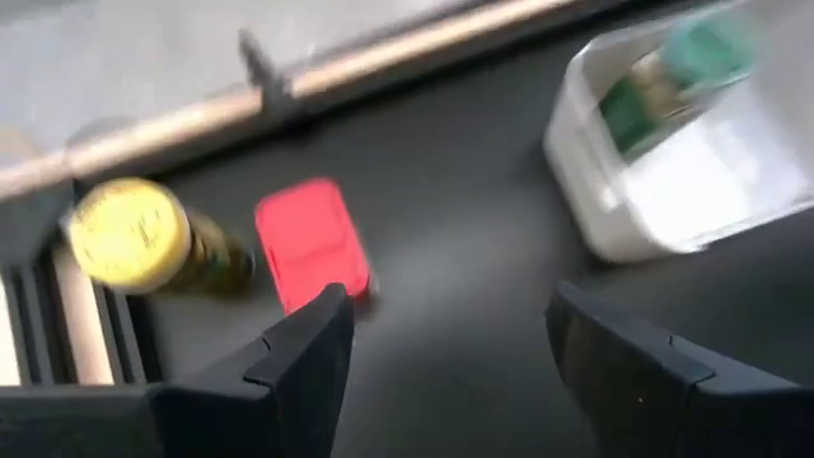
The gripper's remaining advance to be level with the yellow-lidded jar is 3.3 inches.
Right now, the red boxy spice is 5.1 inches from the gripper tips.
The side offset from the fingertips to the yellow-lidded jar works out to 5.7 inches to the left.
